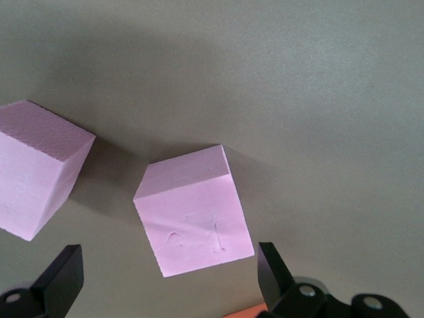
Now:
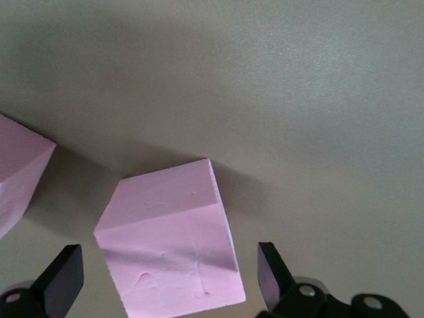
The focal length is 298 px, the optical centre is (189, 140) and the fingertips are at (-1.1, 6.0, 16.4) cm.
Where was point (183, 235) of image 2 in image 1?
[203, 201]
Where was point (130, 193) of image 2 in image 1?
[159, 173]
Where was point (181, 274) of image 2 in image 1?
[202, 233]
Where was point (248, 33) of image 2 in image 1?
[250, 40]
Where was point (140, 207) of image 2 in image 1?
[168, 181]
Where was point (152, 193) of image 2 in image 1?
[176, 171]
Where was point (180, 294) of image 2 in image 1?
[201, 250]
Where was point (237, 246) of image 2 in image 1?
[247, 218]
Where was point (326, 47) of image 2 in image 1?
[315, 48]
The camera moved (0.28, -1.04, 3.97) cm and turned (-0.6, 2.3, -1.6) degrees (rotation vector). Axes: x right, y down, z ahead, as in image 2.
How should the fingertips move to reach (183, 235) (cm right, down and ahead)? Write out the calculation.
In image 1: (203, 201)
Lens distortion: small
Without the rotation = (203, 201) rotated by (0.6, -2.3, 1.6) degrees = (189, 198)
Disparity in y = 198 - 235 = -37 px
Pixels from centre = 198 - 140 = 58 px
Depth = (focal length × move down - pixels from centre × move ahead) / disparity = (298 × (-1.04) - 58 × 3.97) / (-37) = (-309.92 - 230.26) / (-37) = -540.18 / (-37) = 14.6 cm
Right of the camera = (x - centre x) × depth / focal length = (183 - 189) × 14.6 / 298 = -0.3 cm
Down from the camera = (y - centre y) × depth / focal length = (235 - 140) × 14.6 / 298 = 4.7 cm
Offset = (right, down, depth) - fingertips = (-0.3, 4.7, 14.6) - (-1.1, 6.0, 16.4) = (0.8, -1.3, -1.8) cm
Between the fingers? maybe
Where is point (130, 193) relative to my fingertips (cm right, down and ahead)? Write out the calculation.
In image 1: (159, 173)
Lens distortion: small
Without the rotation = (159, 173) rotated by (0.6, -2.3, 1.6) degrees = (146, 169)
Disparity in y = 169 - 193 = -24 px
Pixels from centre = 169 - 140 = 29 px
Depth = (focal length × move down - pixels from centre × move ahead) / disparity = (298 × (-1.04) - 29 × 3.97) / (-24) = (-309.92 - 115.13) / (-24) = -425.05 / (-24) = 17.7 cm
Right of the camera = (x - centre x) × depth / focal length = (130 - 189) × 17.7 / 298 = -3.5 cm
Down from the camera = (y - centre y) × depth / focal length = (193 - 140) × 17.7 / 298 = 3.1 cm
Offset = (right, down, depth) - fingertips = (-3.5, 3.1, 17.7) - (-1.1, 6.0, 16.4) = (-2.4, -2.9, 1.3) cm
Between the fingers? no
